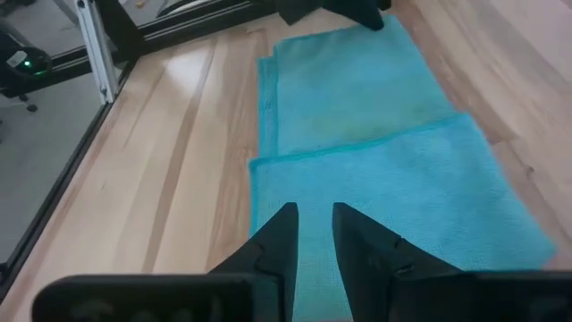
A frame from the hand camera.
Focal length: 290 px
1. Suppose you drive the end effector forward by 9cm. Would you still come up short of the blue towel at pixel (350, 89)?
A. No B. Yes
B. Yes
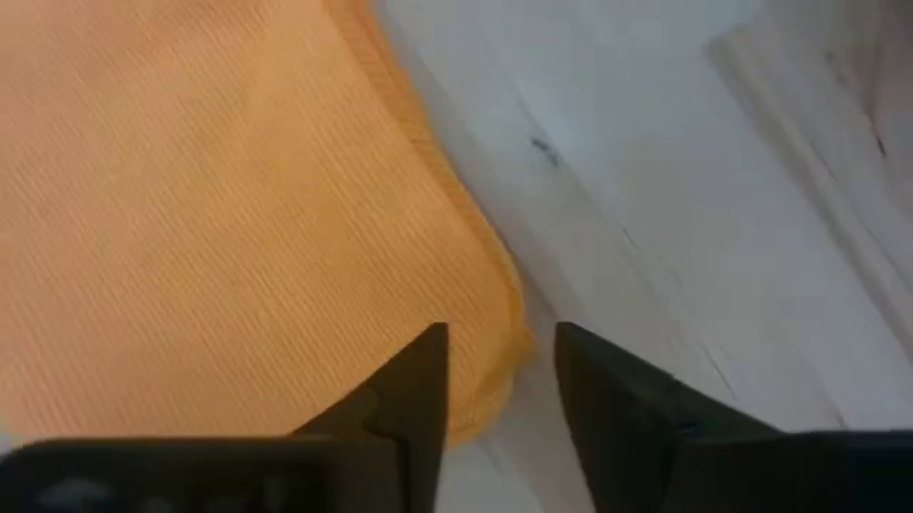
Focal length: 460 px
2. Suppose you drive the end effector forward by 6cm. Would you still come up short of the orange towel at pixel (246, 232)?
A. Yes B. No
B. No
